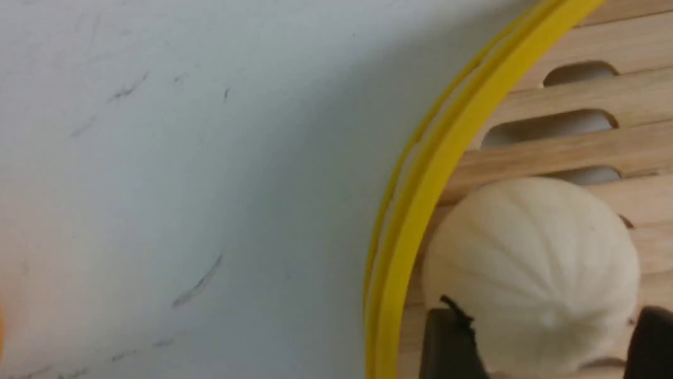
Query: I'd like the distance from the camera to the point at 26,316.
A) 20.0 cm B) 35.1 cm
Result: A)
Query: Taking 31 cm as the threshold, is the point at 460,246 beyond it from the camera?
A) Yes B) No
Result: B)
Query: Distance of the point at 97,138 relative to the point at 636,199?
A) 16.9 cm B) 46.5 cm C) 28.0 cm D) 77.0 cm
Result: A)
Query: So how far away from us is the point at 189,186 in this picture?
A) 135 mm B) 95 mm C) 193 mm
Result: C)
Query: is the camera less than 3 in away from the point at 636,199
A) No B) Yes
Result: A)
